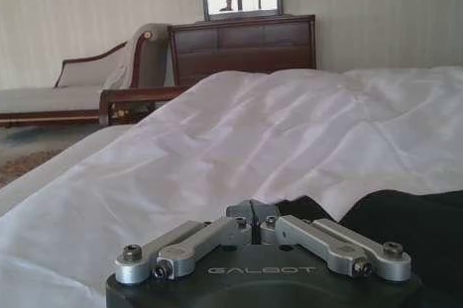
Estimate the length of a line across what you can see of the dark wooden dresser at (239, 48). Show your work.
True size ~ 110.1 cm
Endpoints: (173, 55), (315, 41)
Size in pixels = sqrt((315 - 173)**2 + (55 - 41)**2) = 143 px
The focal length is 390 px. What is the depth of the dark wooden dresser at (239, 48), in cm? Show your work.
Depth = focal length * true size / size in pixels = 390 * 110.1 / 143 = 300.3 cm
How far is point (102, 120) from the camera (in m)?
1.696
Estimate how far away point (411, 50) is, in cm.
330.9
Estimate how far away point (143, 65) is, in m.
2.924
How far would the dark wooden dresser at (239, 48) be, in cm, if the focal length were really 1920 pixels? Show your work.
Depth = focal length * true size / size in pixels = 1920 * 110.1 / 143 = 1478.3 cm
